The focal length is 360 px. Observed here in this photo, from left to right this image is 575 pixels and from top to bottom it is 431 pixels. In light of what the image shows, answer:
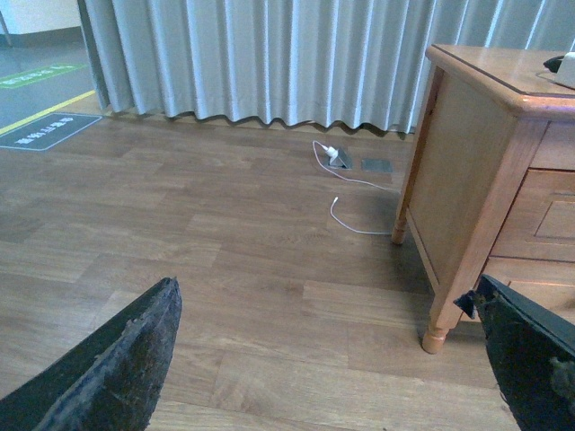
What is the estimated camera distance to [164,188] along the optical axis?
4.110 ft

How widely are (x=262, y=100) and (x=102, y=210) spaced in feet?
3.09

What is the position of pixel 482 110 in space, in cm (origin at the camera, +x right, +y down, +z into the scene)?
(29.0, -16.3, 52.8)

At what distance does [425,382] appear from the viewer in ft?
2.20

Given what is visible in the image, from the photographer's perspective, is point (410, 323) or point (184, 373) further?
point (410, 323)

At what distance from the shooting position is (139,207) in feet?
3.75

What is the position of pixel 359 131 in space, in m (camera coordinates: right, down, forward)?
(0.365, -0.451, 1.807)

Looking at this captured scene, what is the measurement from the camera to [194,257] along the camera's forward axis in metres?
0.96

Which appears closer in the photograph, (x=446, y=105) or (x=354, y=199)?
(x=446, y=105)

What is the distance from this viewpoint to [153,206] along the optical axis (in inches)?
45.48

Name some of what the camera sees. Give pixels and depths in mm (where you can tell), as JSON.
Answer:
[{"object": "curtain", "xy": [270, 54], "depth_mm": 1615}, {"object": "black cable", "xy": [553, 65]}]

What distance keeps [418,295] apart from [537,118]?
0.54m

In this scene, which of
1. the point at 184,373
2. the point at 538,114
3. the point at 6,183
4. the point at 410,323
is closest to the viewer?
the point at 538,114

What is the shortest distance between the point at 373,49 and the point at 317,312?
1286 millimetres

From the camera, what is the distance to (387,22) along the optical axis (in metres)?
1.53

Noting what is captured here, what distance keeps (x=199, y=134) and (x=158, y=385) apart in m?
1.70

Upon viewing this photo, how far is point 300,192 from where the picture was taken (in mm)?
1269

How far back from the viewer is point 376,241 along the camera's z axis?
3.427 ft
